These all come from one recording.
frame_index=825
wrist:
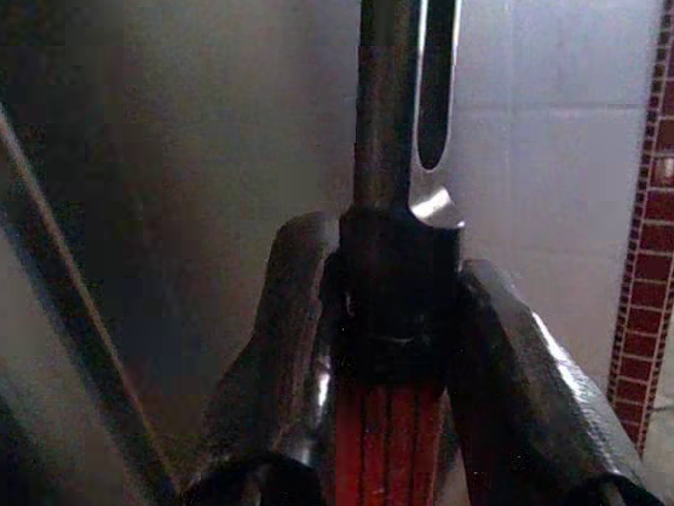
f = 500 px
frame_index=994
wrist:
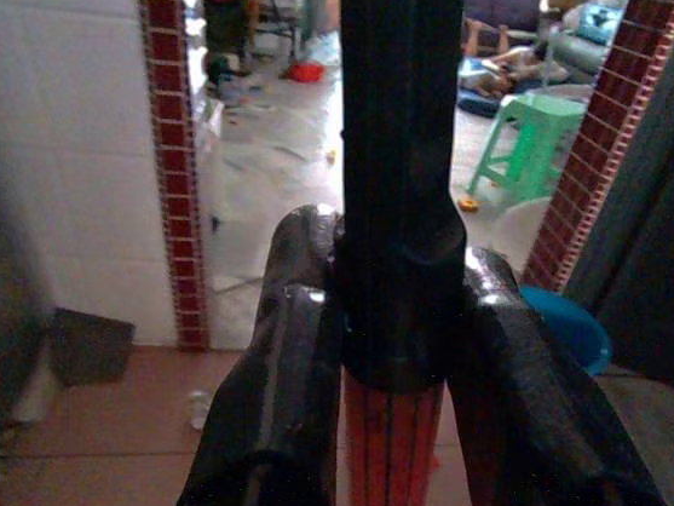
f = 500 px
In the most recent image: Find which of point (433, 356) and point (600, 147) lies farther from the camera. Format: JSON {"result": "point (600, 147)"}
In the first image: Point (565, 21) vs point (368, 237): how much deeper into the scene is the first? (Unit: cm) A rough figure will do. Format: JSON {"result_cm": 60}
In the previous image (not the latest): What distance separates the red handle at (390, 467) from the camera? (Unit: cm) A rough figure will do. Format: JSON {"result_cm": 10}
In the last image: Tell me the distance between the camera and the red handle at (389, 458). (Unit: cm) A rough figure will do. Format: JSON {"result_cm": 10}
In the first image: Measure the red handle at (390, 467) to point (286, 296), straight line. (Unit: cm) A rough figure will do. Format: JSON {"result_cm": 4}
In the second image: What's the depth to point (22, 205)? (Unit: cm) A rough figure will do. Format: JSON {"result_cm": 99}
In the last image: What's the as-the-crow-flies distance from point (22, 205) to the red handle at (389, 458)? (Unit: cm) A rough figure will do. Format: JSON {"result_cm": 110}
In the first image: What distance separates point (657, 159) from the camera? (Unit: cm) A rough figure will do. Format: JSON {"result_cm": 67}
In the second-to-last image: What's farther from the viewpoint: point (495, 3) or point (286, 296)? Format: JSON {"result": "point (495, 3)"}
